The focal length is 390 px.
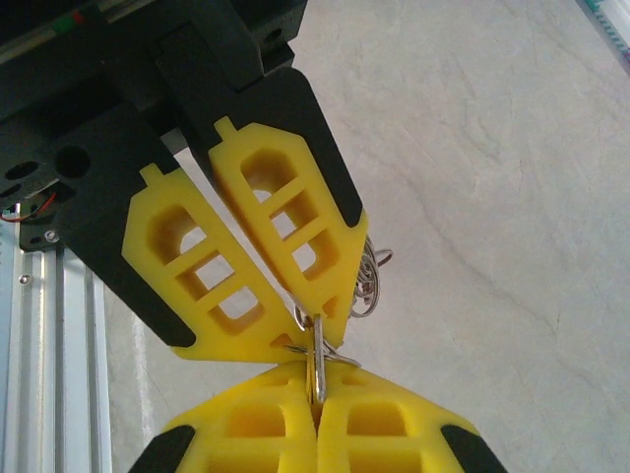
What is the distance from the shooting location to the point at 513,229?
434mm

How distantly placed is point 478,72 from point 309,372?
55.6cm

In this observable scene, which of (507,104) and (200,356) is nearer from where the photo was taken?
(200,356)

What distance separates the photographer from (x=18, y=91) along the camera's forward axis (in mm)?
67

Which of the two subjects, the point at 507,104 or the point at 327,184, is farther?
the point at 507,104

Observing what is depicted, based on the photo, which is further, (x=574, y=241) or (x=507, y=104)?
(x=507, y=104)

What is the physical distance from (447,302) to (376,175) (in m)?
0.162

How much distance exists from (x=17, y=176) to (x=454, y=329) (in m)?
0.385

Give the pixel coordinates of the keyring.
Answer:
(317, 357)

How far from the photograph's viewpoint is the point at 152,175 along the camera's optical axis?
0.076m

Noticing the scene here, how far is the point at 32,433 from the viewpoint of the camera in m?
0.338

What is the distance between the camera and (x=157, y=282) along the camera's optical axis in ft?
0.262

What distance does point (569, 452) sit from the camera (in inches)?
13.77

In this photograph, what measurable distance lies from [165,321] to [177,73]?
0.166ft

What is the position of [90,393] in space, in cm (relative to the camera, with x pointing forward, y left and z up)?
(35.2, 20.2, -14.3)

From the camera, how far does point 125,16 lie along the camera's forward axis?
0.071 meters

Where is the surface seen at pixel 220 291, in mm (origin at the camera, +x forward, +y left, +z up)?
(85, 20, -12)

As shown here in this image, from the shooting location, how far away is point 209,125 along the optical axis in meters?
0.077
